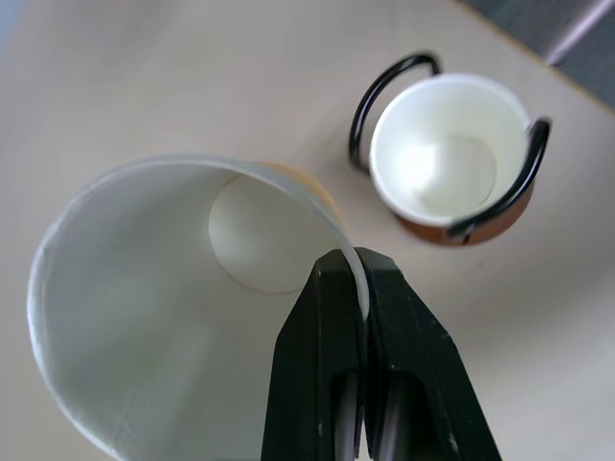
1. Camera distance of the spot at column 403, row 320? (Unit: inches)
2.6 in
2. How much distance lies between the spot at column 167, row 301 and the spot at column 403, row 320, point to point? (Unit: inches)
3.0 in
3. Okay, the spot at column 279, row 364 versus the spot at column 167, row 301: which one's closer to the camera?
the spot at column 279, row 364
4. What's the depth of the spot at column 38, row 255 in this frame? (Unit: inches)
2.7 in
5. Measure the spot at column 279, row 364 to the spot at column 426, row 332, straight line. (Unit: inches)
1.0 in
6. distance camera the spot at column 381, row 445
(Unit: inches)
2.6 in
7. Between the spot at column 38, row 255 and the spot at column 381, row 445, what's the distance? (Unit: inches)
2.8 in
8. Please verify whether the lens is less than 3 in from the spot at column 426, row 332.
yes
